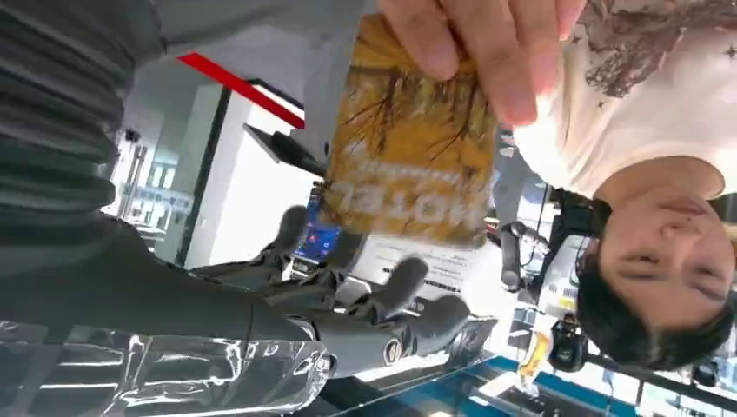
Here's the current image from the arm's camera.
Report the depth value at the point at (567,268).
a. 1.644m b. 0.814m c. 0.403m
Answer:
a
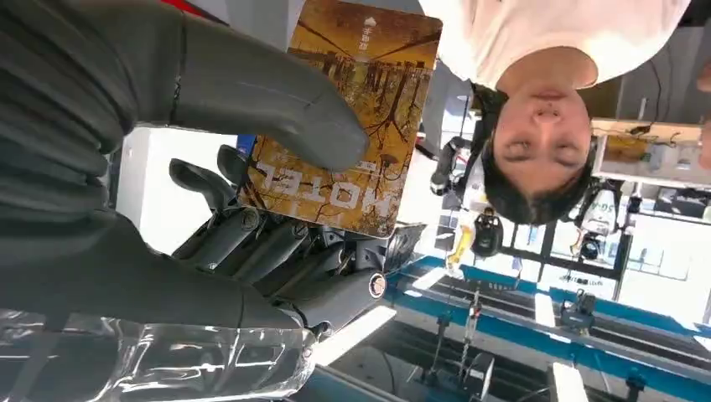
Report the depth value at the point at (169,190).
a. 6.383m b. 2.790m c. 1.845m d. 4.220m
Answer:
b
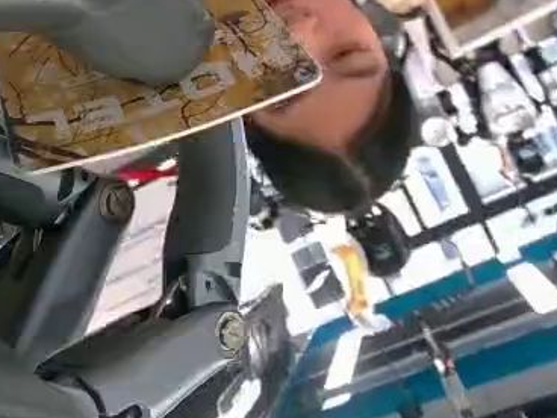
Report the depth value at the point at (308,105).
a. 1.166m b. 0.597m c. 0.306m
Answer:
b
